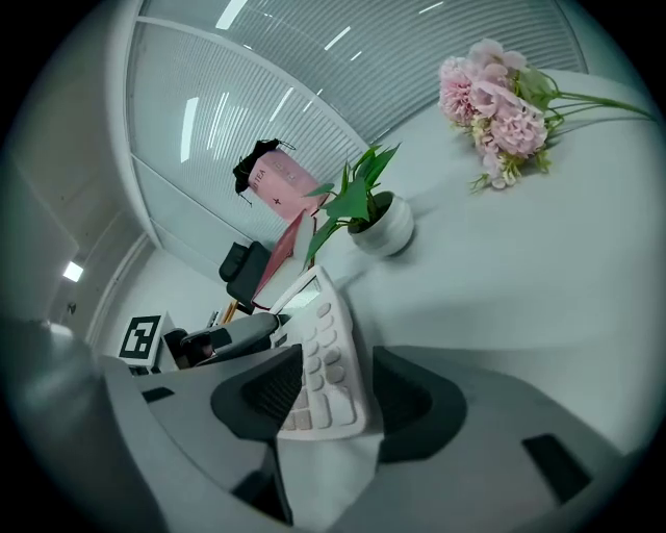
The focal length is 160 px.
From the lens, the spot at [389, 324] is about 5in away.
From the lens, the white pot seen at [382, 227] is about 5in away.
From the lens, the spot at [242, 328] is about 6in away.
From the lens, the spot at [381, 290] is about 6in away.
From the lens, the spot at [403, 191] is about 8in away.
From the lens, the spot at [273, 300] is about 13in away.
